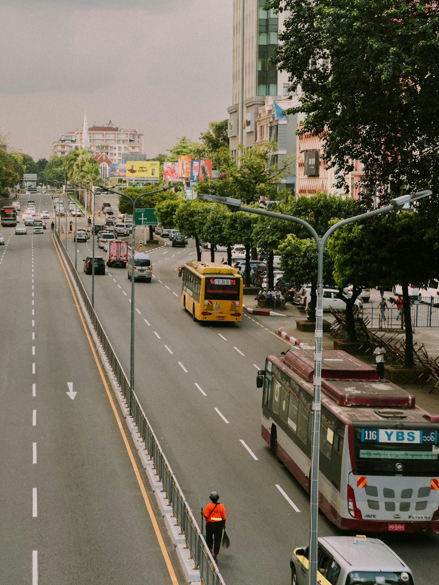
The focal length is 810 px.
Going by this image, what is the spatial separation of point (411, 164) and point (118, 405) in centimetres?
1493

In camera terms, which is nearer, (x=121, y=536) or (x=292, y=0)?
(x=121, y=536)

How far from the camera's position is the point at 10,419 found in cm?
2953

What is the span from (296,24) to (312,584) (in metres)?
24.7

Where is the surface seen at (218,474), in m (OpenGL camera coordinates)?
(-0.02, -5.35, -23.69)

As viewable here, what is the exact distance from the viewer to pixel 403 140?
30.7m

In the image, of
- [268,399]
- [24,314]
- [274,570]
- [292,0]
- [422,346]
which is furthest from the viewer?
[24,314]

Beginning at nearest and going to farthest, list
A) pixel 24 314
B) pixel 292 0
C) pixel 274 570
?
pixel 274 570, pixel 292 0, pixel 24 314

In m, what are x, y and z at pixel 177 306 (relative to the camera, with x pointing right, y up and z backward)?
(-2.97, -1.00, -57.28)

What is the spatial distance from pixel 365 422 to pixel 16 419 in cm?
1567

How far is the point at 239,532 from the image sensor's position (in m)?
19.4

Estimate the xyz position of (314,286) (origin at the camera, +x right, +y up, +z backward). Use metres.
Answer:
(5.47, 0.33, -46.25)

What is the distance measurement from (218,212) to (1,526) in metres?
49.9

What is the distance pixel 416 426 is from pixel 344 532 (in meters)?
3.26

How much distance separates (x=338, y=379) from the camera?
2164 cm

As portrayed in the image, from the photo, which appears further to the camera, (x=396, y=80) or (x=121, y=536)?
(x=396, y=80)

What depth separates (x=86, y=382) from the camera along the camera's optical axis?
35281 millimetres

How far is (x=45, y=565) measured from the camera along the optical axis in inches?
683

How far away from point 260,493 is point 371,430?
16.7 feet

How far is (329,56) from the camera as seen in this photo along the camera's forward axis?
30.7 m

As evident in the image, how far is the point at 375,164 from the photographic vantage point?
3338 cm

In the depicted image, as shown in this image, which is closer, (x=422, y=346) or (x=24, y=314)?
(x=422, y=346)

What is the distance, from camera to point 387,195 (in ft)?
108
